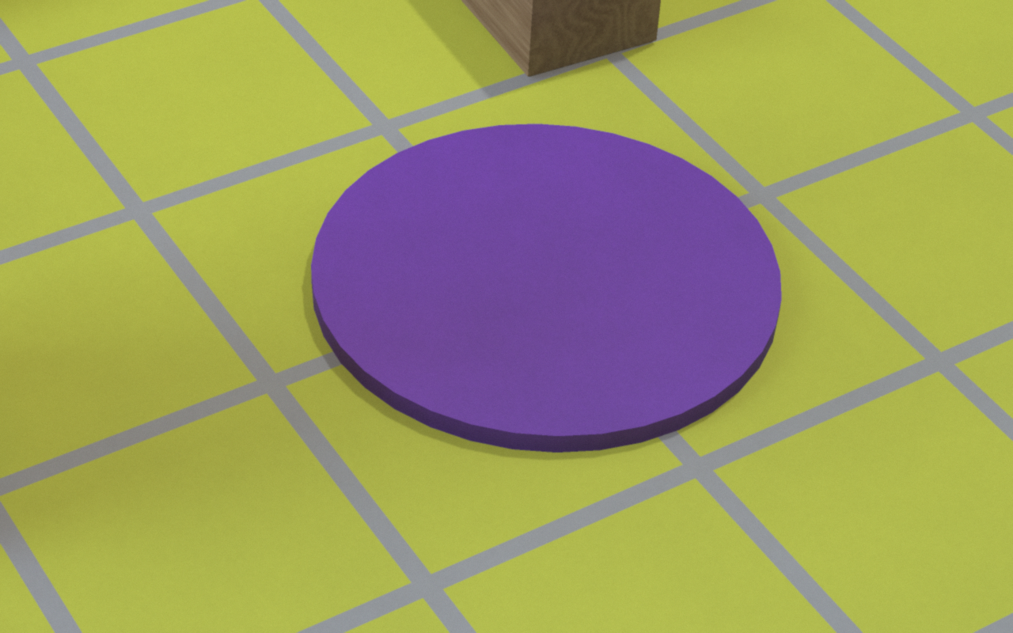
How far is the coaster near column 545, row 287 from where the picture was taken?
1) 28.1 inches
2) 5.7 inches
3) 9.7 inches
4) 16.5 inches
4
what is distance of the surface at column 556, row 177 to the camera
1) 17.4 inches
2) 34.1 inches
1
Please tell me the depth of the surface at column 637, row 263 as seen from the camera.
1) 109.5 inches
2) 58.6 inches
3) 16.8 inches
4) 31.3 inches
3
